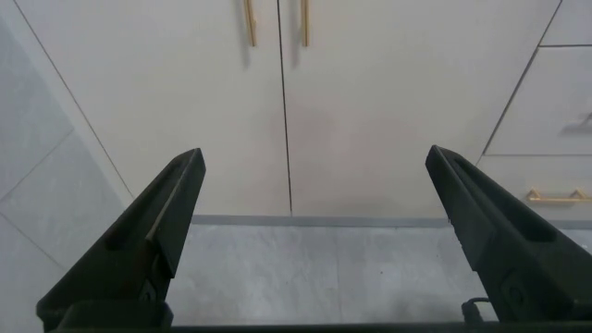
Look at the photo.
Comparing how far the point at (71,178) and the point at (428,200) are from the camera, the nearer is the point at (71,178).
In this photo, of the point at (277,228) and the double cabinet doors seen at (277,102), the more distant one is the point at (277,228).
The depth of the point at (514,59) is 48.7 cm.
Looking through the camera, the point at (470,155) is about 63.1 cm away.
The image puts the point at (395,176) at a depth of 68.2 cm.
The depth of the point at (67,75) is 53.7 cm.
